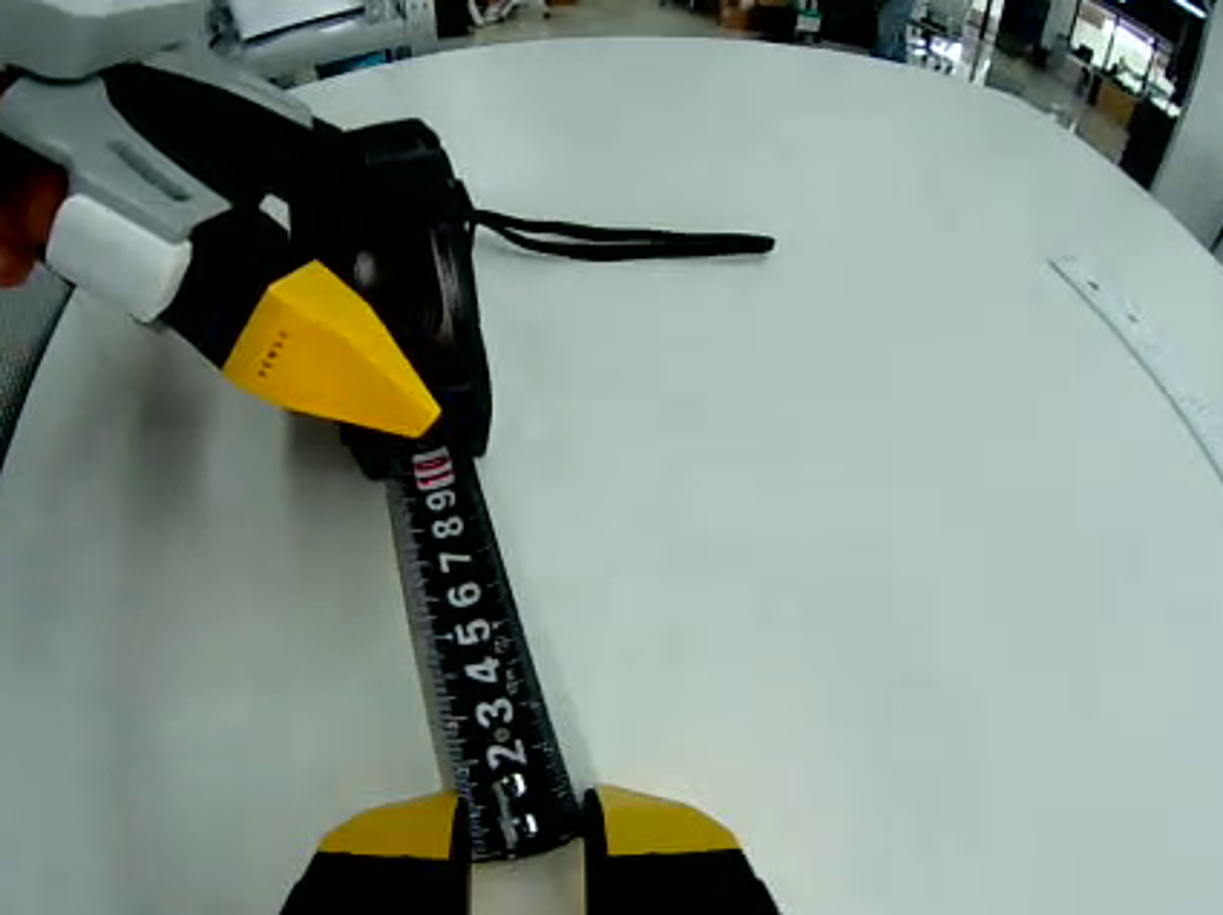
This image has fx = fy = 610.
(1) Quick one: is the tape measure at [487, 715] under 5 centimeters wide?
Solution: Yep.
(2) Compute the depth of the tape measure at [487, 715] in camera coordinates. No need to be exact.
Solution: I'd say 0.12 meters.
